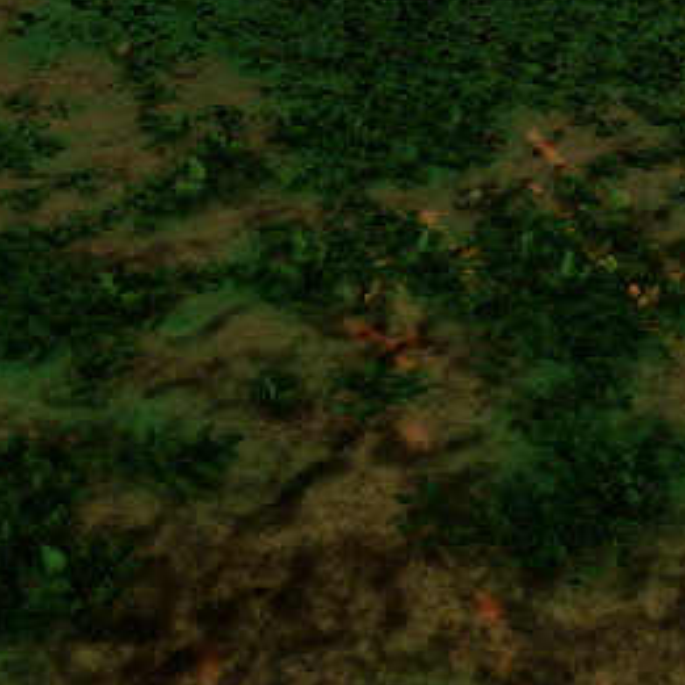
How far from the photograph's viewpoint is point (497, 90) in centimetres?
1525

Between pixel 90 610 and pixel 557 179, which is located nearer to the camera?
pixel 90 610

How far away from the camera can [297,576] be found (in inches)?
253

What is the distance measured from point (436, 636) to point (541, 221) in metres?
6.74

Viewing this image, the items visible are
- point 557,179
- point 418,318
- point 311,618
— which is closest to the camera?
point 311,618

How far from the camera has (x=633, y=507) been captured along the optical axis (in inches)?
262

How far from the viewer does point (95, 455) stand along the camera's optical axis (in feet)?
25.2

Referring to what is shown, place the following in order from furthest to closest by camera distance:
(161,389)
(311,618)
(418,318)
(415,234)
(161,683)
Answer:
(415,234), (418,318), (161,389), (311,618), (161,683)

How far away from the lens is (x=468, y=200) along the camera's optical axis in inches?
464

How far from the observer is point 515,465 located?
24.1 ft

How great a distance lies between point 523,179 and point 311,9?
7.60m

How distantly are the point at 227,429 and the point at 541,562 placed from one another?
319 cm

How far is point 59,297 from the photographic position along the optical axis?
10.2m

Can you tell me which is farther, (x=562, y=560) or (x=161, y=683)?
(x=562, y=560)

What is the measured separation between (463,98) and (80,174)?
6.68m

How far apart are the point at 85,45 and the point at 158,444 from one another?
11.6 metres

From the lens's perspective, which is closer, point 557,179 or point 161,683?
point 161,683

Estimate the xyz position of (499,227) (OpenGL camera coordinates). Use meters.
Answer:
(2.07, 1.51, -11.25)

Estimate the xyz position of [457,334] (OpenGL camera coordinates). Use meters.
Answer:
(1.23, 0.07, -9.12)

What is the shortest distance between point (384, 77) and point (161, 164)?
4.70m

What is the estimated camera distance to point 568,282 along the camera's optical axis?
960 centimetres

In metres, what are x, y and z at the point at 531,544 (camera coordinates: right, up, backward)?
(1.48, -1.60, -6.59)

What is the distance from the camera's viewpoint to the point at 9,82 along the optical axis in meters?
15.8
